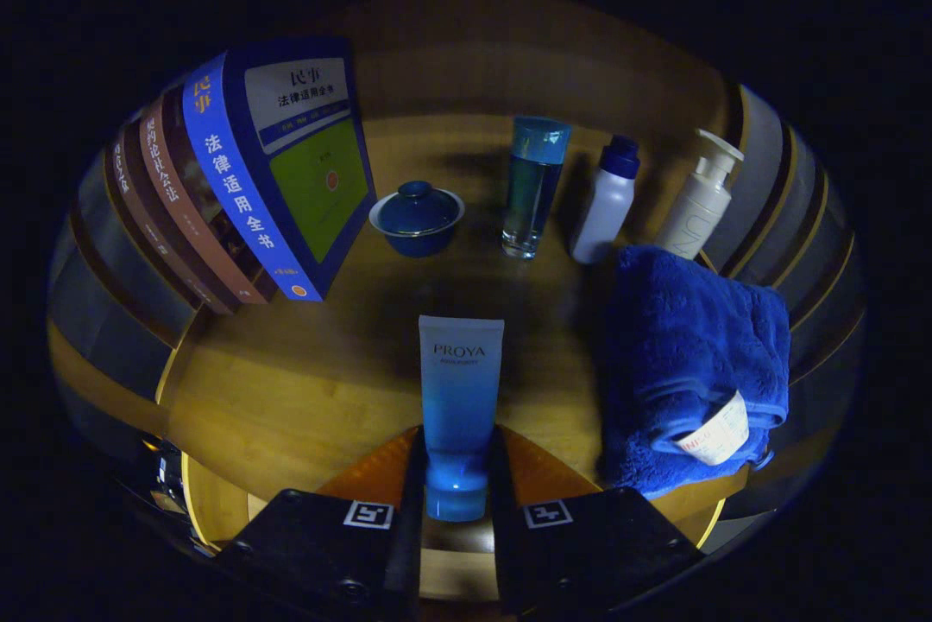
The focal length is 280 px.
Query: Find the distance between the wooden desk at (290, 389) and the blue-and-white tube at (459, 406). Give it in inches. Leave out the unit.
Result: 5.2
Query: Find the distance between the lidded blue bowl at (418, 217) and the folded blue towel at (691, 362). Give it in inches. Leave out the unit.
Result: 7.7
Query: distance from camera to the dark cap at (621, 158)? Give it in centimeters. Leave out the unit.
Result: 13.9
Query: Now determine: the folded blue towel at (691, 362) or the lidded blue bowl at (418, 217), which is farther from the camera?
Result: lidded blue bowl
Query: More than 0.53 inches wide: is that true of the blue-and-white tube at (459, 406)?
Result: yes
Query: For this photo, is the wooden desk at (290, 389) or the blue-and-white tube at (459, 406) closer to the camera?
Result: blue-and-white tube
